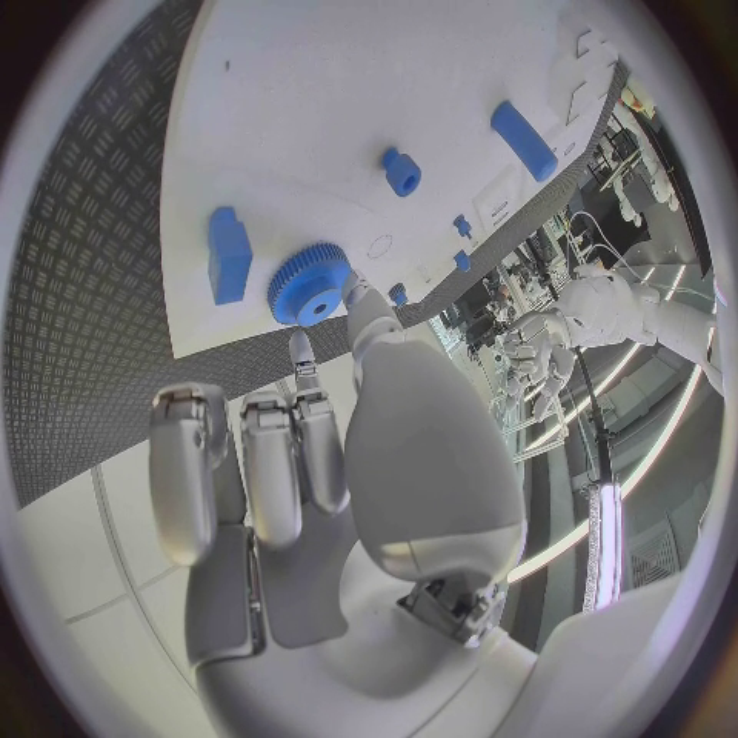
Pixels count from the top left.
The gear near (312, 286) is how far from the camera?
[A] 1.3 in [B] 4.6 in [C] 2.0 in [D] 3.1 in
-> [B] 4.6 in
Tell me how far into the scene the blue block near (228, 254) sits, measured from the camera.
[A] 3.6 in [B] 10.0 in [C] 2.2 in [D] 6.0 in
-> [C] 2.2 in
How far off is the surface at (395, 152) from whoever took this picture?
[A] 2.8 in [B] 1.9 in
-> [A] 2.8 in
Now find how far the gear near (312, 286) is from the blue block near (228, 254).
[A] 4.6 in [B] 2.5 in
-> [B] 2.5 in
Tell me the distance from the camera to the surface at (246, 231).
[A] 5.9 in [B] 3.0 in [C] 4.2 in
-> [B] 3.0 in
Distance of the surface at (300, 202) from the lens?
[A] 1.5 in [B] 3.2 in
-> [B] 3.2 in
